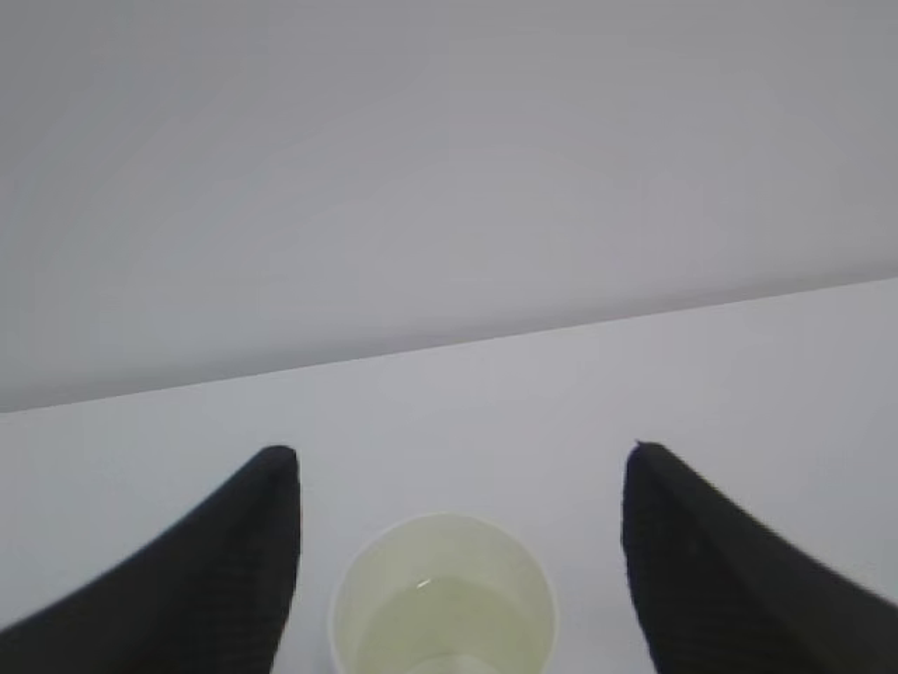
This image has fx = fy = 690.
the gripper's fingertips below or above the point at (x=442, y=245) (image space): below
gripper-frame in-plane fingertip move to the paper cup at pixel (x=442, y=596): 0.2 inches left, 4.5 inches down
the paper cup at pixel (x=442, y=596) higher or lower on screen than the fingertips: lower
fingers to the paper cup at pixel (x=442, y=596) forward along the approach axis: 3.8 inches
